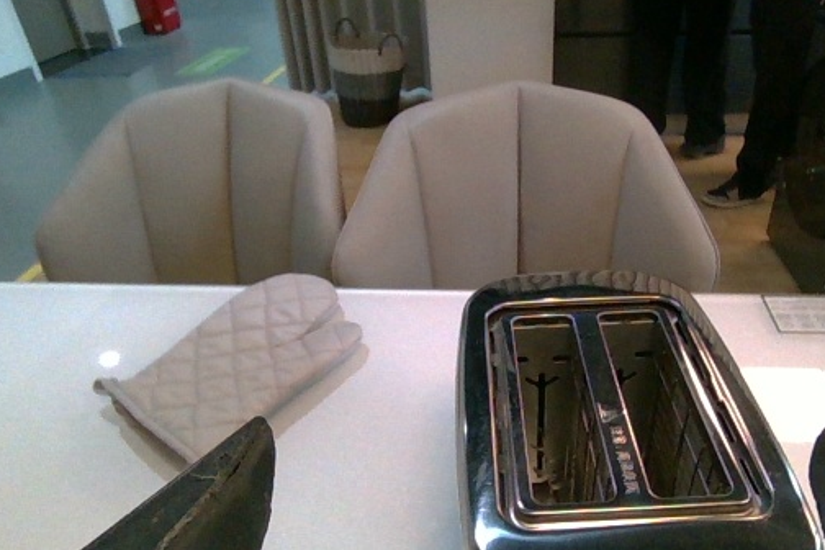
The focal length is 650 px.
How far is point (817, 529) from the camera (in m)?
0.275
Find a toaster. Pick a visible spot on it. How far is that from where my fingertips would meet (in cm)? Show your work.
Where the fingertips would meet: pixel (539, 445), depth ~ 10.0 cm
Toaster: pixel (642, 540), depth ~ 26.8 cm
Ahead = object depth - fingertip depth = 26.8 - 10.0 = 16.8 cm
Right of the fingertips ~ 5.6 cm
Down from the fingertips ~ 7.7 cm
Total distance = sqrt(ahead**2 + right**2 + down**2) = sqrt(16.8**2 + 5.6**2 + 7.7**2) = 19.3 cm
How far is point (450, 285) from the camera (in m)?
0.927
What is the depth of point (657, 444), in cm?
43.4
